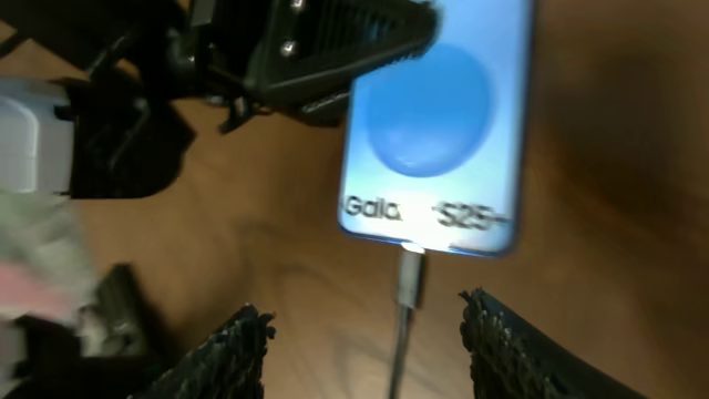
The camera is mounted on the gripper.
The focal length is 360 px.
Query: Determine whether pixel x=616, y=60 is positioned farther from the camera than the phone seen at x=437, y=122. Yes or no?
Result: yes
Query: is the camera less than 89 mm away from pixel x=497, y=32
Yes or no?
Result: no
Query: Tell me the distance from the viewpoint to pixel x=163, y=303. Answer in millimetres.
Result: 467 mm
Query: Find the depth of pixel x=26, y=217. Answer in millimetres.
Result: 743 mm
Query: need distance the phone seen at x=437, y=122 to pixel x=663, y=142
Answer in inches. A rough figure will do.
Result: 10 in
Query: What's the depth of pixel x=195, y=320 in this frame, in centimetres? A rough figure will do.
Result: 43 cm
